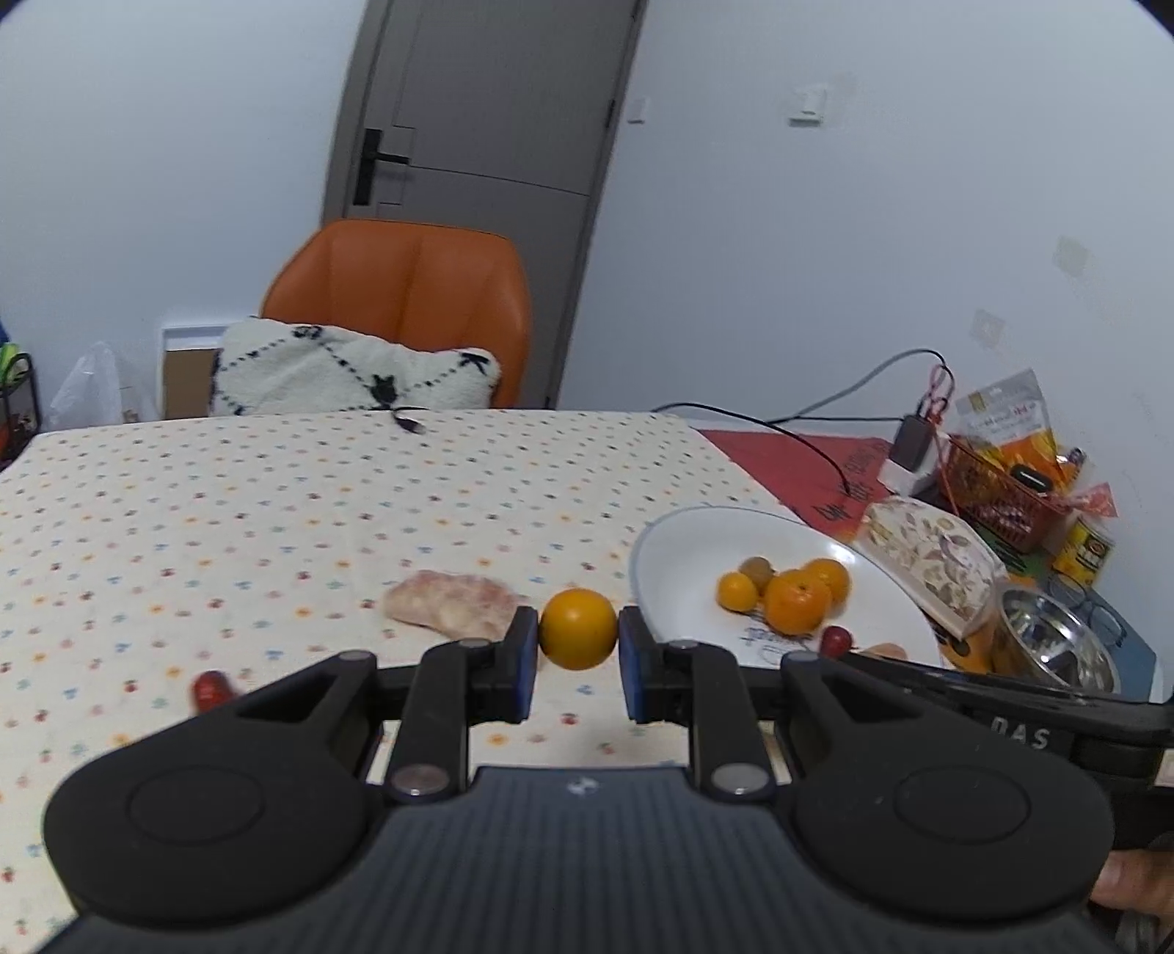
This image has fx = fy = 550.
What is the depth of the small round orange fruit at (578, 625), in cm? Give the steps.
Physical span ≈ 2.3 cm
Edges: (578, 588), (578, 671)
Span in the image = 671 − 588 = 83 px
Depth = focal length × physical span ÷ span in the image = 550 × 2.3 ÷ 83 = 15.2 cm
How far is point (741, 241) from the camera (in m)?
1.161
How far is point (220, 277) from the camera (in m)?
1.272
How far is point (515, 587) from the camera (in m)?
0.325
